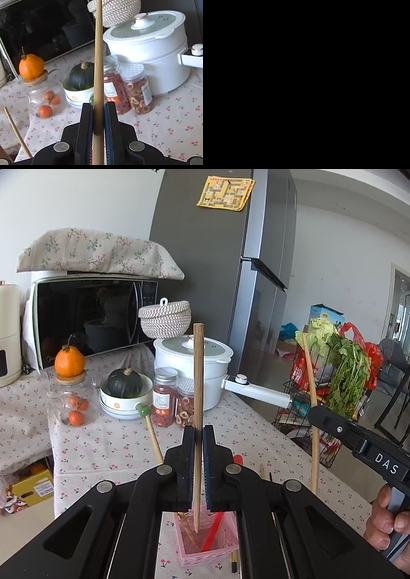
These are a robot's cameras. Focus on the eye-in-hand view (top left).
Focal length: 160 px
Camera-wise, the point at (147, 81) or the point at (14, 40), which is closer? point at (147, 81)
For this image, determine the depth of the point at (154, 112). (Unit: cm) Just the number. 48.2
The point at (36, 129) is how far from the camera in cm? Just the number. 56.1
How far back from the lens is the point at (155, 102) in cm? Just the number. 51.2
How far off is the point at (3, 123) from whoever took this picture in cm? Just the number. 70.8
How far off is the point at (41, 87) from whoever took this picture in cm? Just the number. 58.3
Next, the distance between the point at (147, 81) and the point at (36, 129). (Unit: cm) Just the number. 35.3
